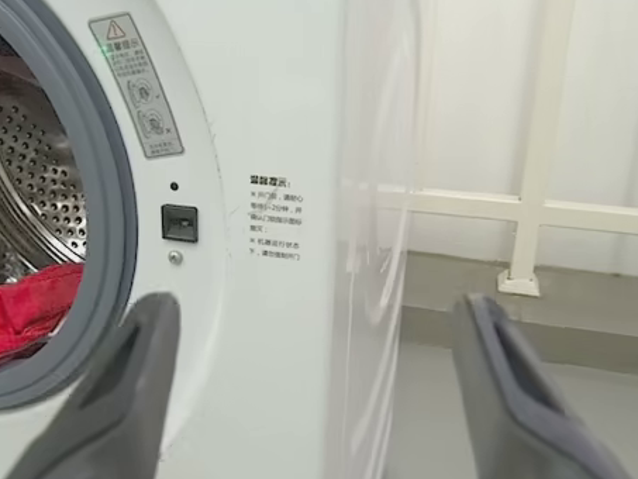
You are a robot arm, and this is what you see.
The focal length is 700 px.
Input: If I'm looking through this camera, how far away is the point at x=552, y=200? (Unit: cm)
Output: Estimated at 119 cm.
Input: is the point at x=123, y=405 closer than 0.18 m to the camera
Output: yes
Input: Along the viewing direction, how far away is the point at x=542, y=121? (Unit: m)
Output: 1.11 m or so.
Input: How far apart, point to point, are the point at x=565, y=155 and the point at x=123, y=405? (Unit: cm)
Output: Looks like 121 cm.
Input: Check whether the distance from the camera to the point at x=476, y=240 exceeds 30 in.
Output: yes
